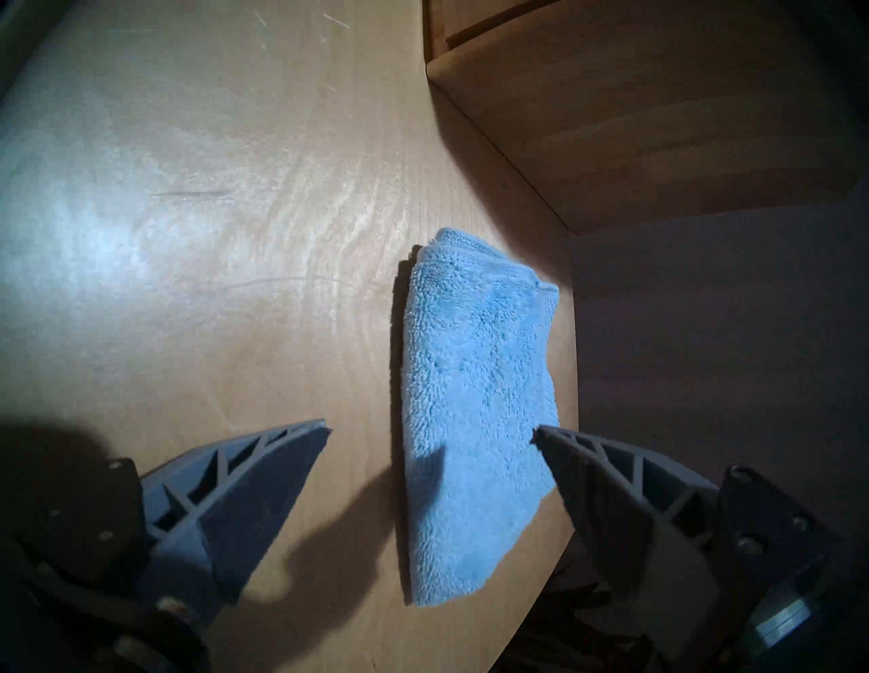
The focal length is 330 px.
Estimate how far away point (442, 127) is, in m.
0.203
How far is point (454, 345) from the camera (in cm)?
17.0
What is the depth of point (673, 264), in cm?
83.6
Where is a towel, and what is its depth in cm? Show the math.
Pixel: (475, 400)
Edge pixels: (478, 589), (480, 239)
Apparent size = √((480 - 478)² + (589 - 239)²) = 350 px
Physical size ≈ 20.6 cm
Depth = focal length × physical size / apparent size = 330 × 20.6 / 350 = 19.4 cm
